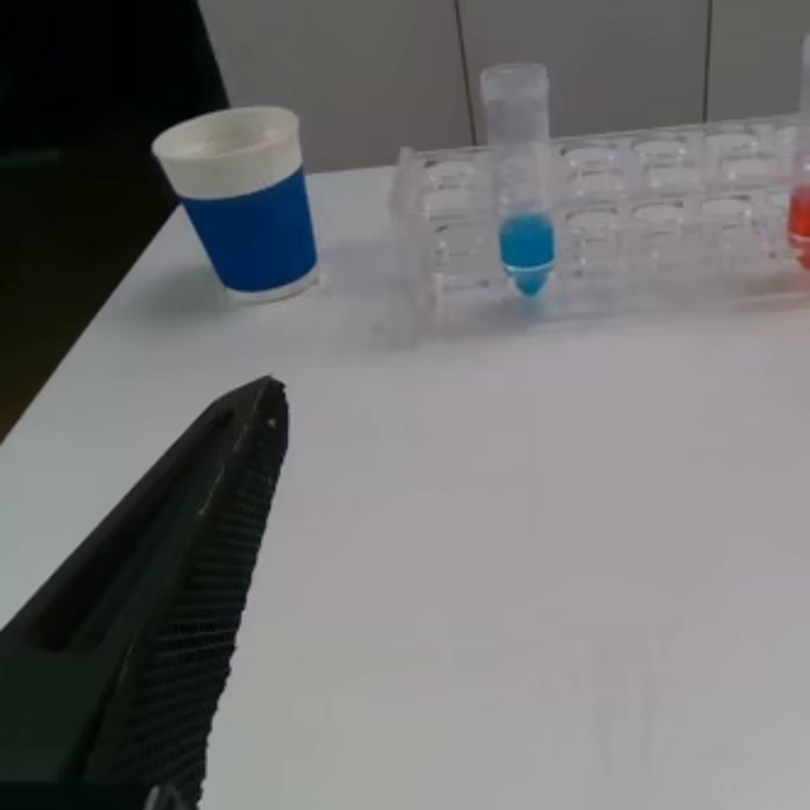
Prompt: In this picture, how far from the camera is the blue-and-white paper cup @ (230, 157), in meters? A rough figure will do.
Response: 0.40 m.

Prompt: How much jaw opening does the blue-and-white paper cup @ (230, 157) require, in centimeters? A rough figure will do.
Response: 6 cm.

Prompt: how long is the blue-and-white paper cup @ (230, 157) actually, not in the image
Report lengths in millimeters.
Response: 107 mm.

